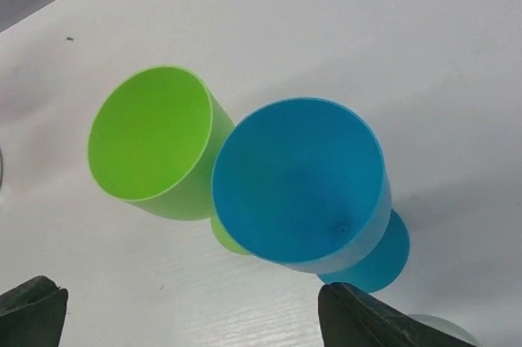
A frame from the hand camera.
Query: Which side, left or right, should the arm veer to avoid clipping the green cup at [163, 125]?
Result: Right
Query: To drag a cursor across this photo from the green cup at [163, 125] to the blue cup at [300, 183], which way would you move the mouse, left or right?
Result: Right
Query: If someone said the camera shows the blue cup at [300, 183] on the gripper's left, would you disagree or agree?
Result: Disagree
